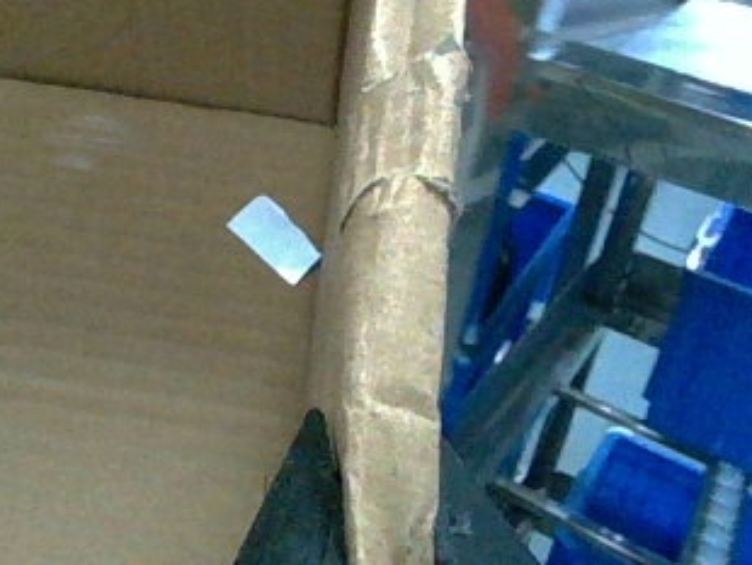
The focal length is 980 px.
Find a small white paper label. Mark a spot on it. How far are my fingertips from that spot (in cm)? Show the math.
Where the fingertips would meet: at (361, 436), depth ~ 10.1 cm
Small white paper label: at (263, 226), depth ~ 30.6 cm
Forward = object depth - fingertip depth = 30.6 - 10.1 = 20.5 cm
Right of the fingertips ~ -1.3 cm
Down from the fingertips ~ -2.0 cm
Straight-line distance = sqrt(forward**2 + right**2 + down**2) = sqrt(20.5**2 + (-1.3)**2 + (-2.0)**2) = 20.6 cm
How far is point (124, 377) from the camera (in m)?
0.283
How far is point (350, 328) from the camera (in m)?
0.087
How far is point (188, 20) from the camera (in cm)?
29.5
